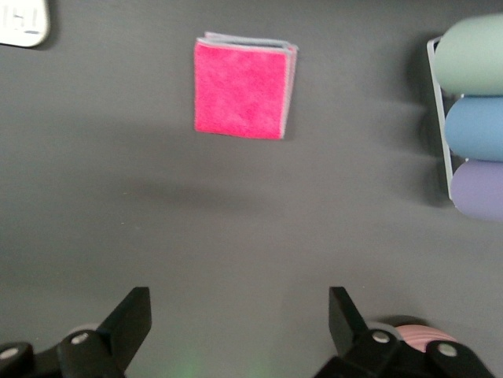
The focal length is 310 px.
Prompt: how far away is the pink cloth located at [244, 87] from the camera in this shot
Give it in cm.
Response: 38.9 centimeters

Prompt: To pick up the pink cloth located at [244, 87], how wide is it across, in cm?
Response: 12.5 centimeters

